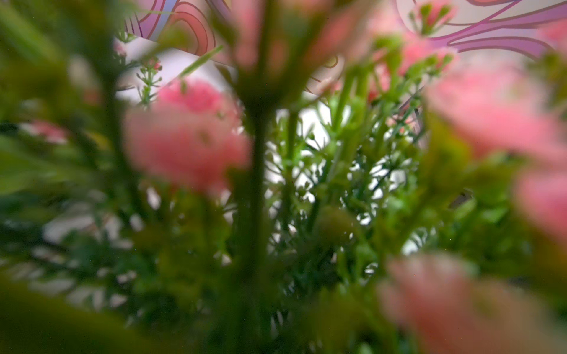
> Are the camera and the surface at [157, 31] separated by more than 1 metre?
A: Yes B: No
B: No
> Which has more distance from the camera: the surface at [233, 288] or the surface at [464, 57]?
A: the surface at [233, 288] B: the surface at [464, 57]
B: the surface at [464, 57]
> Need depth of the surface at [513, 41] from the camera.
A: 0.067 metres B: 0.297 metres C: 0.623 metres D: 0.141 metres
B: 0.297 metres
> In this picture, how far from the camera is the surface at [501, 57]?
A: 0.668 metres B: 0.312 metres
B: 0.312 metres
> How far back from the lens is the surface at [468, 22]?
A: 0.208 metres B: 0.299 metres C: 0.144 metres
B: 0.299 metres
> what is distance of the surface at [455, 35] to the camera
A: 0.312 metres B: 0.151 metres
A: 0.312 metres
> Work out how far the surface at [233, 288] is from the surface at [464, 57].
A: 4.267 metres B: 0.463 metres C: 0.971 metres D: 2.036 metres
B: 0.463 metres
